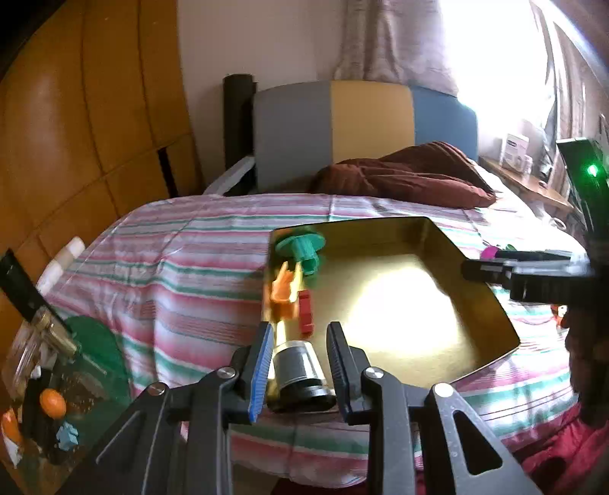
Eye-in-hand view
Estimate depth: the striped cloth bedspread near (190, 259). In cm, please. 41.2 cm
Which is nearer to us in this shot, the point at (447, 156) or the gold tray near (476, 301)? the gold tray near (476, 301)
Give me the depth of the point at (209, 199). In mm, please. 626 mm
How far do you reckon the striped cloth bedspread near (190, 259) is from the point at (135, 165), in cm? 78.7 cm
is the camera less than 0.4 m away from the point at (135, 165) no
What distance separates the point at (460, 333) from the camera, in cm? 24.0 cm
